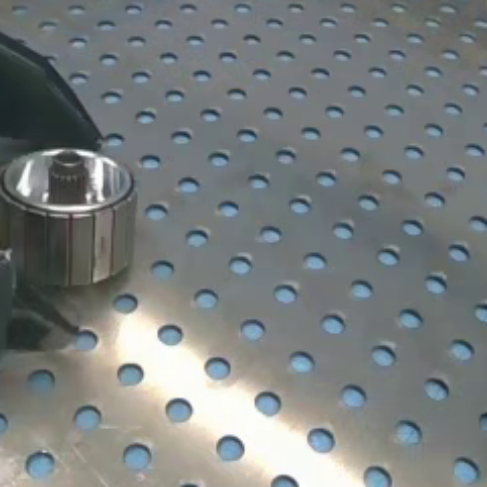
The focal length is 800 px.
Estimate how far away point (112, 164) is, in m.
0.24
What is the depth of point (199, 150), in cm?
28.8
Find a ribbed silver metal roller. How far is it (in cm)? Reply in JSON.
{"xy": [65, 219], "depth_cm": 21.7}
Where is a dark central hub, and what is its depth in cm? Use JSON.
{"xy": [69, 176], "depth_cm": 22.7}
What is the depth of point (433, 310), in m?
0.25
